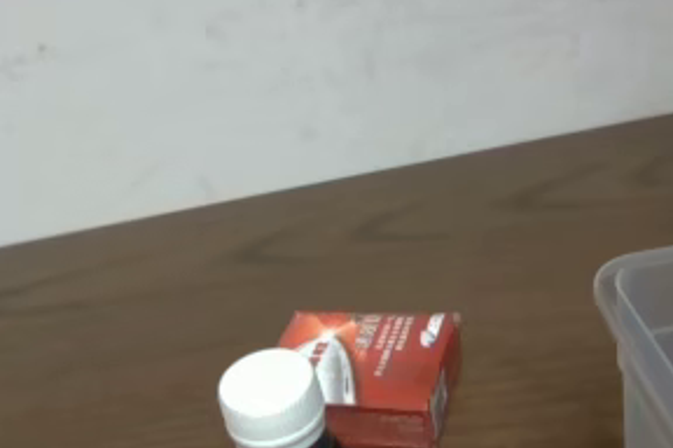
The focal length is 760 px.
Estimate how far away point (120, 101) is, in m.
0.56
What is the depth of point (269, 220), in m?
0.57
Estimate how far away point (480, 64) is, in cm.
57.7
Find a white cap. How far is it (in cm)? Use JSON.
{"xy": [269, 386], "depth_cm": 22.1}
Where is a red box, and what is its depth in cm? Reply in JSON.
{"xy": [384, 355], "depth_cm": 35.0}
